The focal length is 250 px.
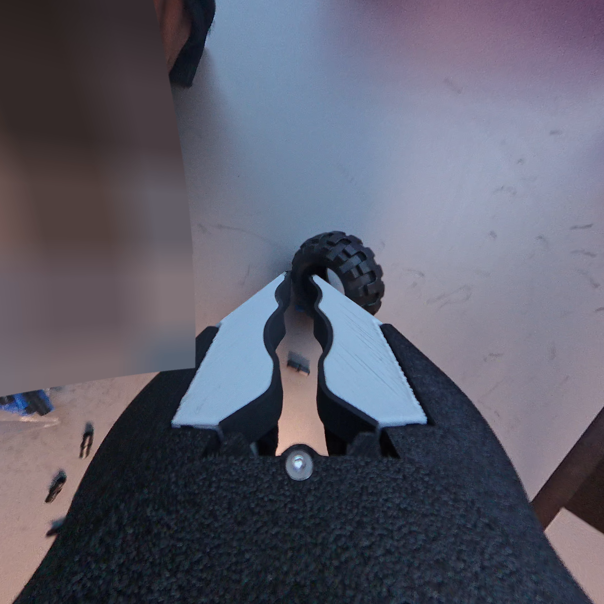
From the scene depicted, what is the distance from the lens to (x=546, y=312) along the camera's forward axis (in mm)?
194

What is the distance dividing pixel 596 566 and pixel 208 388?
16.03 inches

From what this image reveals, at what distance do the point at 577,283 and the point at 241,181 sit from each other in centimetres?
25.9

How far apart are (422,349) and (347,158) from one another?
0.463ft

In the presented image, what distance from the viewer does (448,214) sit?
0.174m

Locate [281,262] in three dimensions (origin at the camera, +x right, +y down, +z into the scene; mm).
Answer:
(-13, -26, 165)

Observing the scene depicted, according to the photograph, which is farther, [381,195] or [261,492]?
[381,195]

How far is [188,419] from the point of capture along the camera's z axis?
0.210 ft

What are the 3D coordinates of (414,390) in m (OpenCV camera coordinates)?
(0.032, 0.025, 0.072)

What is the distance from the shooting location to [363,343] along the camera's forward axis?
3.46 inches

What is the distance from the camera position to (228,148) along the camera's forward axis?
0.498 ft

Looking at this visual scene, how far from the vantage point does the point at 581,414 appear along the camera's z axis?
0.211 meters

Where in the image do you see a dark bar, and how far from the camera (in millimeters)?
(568, 477), 218 millimeters

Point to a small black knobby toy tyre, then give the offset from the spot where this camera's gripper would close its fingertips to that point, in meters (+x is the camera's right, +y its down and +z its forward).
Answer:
[346, 265], offset (0.022, -0.004, -0.027)

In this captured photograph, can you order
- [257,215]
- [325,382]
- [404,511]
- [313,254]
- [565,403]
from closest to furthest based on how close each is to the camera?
[404,511]
[325,382]
[313,254]
[257,215]
[565,403]

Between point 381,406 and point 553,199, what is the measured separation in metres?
0.221

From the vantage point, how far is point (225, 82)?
0.482 ft

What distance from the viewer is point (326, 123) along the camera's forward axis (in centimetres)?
15.7

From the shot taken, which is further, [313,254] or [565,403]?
[565,403]
